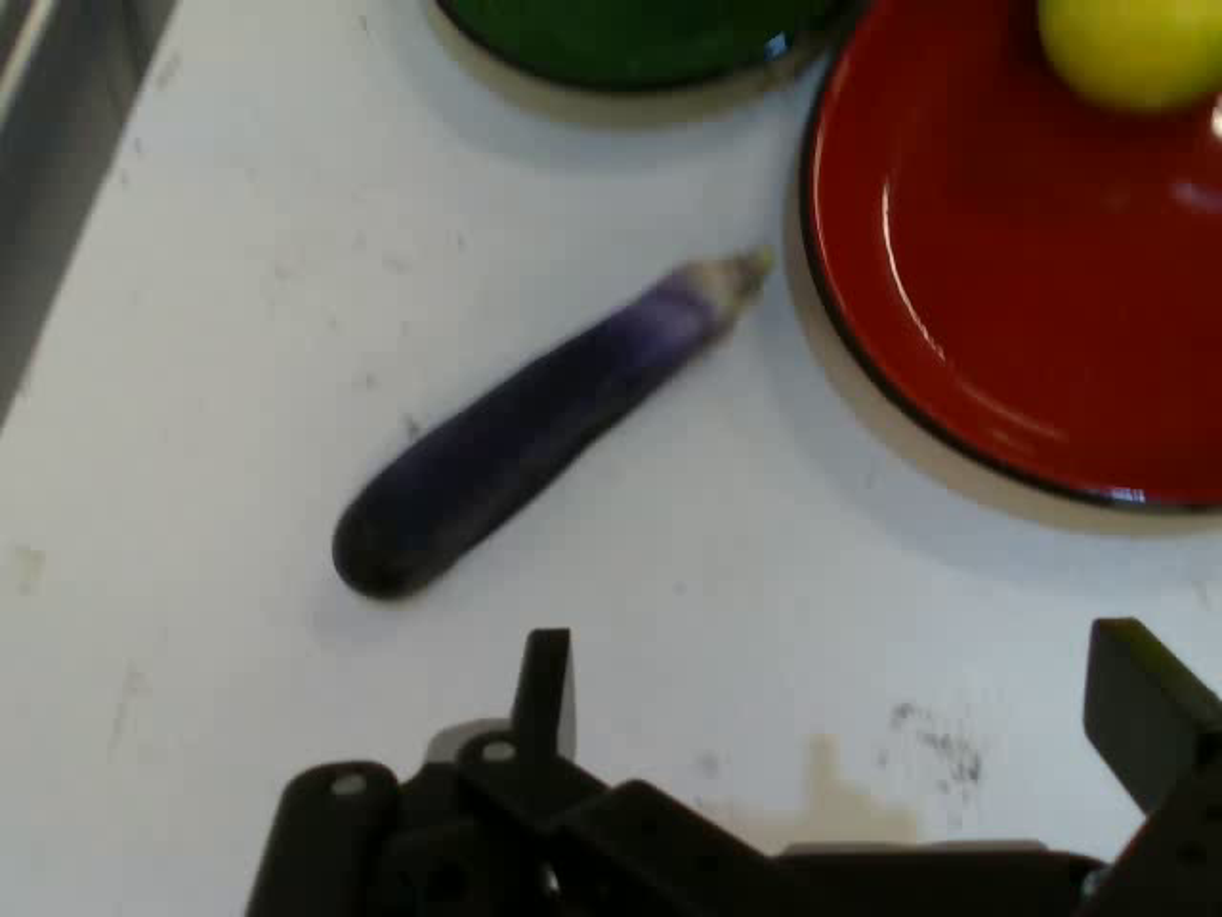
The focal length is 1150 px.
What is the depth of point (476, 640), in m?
0.45
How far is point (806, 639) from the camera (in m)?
0.43
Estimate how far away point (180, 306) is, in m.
0.52
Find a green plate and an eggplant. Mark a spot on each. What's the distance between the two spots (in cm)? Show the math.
Green plate: pixel (575, 42), depth ~ 50.1 cm
Eggplant: pixel (478, 469), depth ~ 42.9 cm
Difference across the image ~ 18.7 cm
Depth difference = 50.1 - 42.9 = 7.2 cm
Total distance = sqrt(difference across the image**2 + depth difference**2) = sqrt(18.7**2 + 7.2**2) = 20.0 cm
